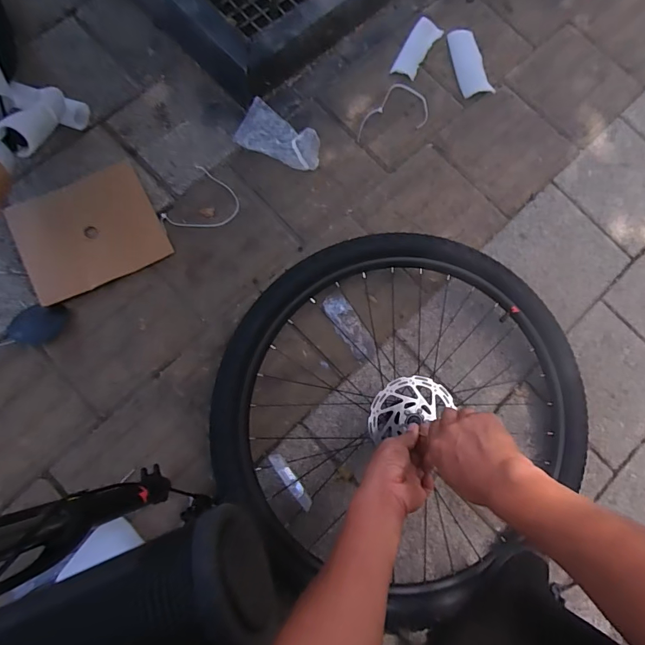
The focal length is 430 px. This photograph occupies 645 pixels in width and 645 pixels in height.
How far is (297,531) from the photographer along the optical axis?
73.2 centimetres

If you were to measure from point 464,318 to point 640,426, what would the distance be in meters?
0.41

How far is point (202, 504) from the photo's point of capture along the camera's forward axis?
2.464ft

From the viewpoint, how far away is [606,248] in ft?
2.93

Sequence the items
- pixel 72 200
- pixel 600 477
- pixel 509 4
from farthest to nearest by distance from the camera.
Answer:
pixel 509 4
pixel 72 200
pixel 600 477

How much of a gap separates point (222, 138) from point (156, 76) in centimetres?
21.3

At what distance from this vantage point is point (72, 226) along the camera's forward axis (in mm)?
864

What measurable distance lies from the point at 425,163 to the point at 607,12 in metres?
0.63

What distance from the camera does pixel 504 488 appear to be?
42.6 cm

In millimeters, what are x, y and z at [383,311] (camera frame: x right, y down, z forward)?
(126, -22, 862)

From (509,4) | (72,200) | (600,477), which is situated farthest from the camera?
(509,4)

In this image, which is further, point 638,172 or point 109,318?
point 638,172

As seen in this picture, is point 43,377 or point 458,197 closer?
point 43,377

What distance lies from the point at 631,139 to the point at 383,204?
607 millimetres

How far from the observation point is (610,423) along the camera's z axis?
81.5 centimetres

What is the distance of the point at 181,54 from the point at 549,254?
2.987 feet

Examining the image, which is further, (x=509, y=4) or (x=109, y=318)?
(x=509, y=4)

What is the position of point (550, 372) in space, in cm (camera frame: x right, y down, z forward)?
(43.2, 9.5, 78.0)

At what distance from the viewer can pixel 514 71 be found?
0.97 metres

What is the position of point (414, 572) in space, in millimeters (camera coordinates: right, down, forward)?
(166, 448, 752)

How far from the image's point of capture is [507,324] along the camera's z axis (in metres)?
0.83

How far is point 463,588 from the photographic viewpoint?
0.72m

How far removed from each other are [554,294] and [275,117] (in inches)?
27.11
